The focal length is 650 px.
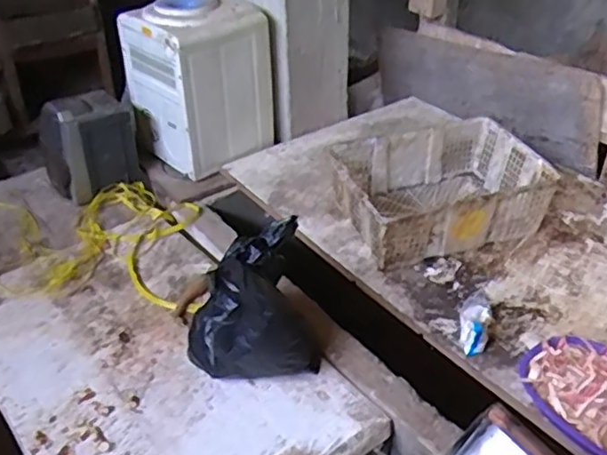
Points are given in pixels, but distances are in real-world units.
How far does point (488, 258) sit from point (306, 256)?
17.09 inches

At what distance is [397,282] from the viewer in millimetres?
1438

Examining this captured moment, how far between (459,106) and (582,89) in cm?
45.7

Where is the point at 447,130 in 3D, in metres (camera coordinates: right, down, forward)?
(0.383, -0.259, 1.724)

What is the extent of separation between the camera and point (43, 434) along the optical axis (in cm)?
115.1

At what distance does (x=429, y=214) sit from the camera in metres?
1.41

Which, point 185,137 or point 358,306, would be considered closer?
point 358,306

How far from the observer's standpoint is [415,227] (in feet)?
4.62

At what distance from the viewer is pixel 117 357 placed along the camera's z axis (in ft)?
4.29

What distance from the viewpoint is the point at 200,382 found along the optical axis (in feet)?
4.09

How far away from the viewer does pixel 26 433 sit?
1154mm

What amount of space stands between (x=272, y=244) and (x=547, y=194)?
699 millimetres

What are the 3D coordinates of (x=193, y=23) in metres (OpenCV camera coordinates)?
(-0.291, -0.539, 1.717)

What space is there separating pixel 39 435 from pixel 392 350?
27.00 inches

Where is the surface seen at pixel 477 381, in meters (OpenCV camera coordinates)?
(0.329, 0.291, 1.225)

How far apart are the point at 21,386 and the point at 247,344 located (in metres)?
0.46

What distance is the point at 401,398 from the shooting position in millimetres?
1191

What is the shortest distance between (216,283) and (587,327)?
758 millimetres

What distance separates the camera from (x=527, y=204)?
4.946 ft

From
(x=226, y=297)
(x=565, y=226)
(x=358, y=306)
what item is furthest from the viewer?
(x=565, y=226)

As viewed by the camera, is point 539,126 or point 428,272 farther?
point 539,126

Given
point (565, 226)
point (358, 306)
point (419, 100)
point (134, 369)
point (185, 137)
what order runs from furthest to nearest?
point (419, 100) > point (185, 137) > point (565, 226) > point (358, 306) > point (134, 369)

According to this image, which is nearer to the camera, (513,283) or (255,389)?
(255,389)
